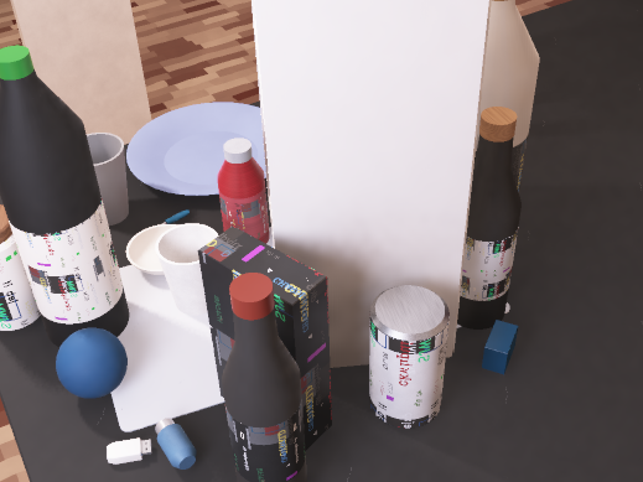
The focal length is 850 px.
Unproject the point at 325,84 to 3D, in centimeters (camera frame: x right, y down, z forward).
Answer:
(0.3, -11.5, 62.8)

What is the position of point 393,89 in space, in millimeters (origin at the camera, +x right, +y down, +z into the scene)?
(53, -113, 637)

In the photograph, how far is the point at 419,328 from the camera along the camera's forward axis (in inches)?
27.51

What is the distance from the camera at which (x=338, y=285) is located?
29.88 inches

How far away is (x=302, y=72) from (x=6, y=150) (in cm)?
26.9

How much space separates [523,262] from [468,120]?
32.0 cm

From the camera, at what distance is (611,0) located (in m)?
1.429

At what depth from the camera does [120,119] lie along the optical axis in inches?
95.69

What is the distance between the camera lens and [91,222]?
77.3 centimetres

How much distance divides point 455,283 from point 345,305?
10.1 centimetres

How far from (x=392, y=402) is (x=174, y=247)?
0.944 feet

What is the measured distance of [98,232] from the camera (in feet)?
2.583

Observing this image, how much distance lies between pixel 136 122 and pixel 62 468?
6.006 ft

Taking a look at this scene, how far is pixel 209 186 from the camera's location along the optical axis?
1.053 metres

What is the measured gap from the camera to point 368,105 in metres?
0.644

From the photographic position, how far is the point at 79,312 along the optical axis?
819 mm

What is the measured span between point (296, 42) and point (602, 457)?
441 mm

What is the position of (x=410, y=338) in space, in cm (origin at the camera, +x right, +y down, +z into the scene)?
(7.2, 7.9, 69.4)
